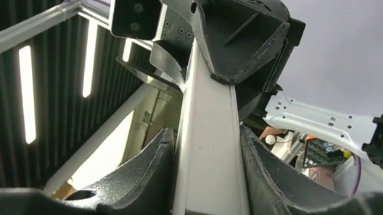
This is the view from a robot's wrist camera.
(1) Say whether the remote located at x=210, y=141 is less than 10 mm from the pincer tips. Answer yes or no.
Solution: no
